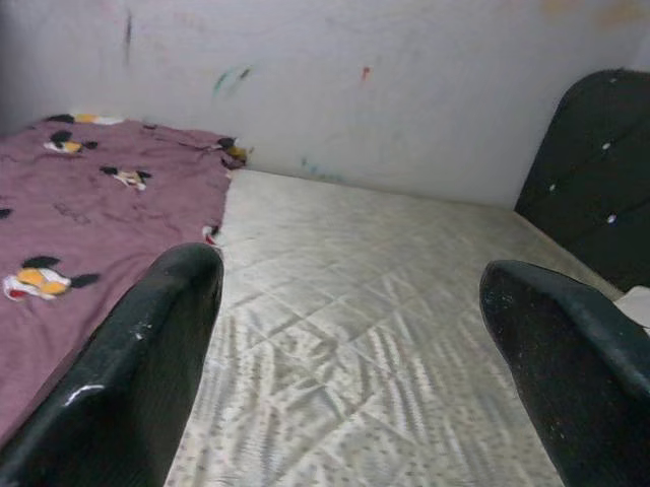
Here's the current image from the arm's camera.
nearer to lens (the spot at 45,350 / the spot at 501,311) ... The spot at 501,311
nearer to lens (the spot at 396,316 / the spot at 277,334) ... The spot at 277,334
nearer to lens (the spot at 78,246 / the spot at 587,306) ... The spot at 587,306
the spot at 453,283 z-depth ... 38.6 in
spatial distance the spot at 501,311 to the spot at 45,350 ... 24.3 in
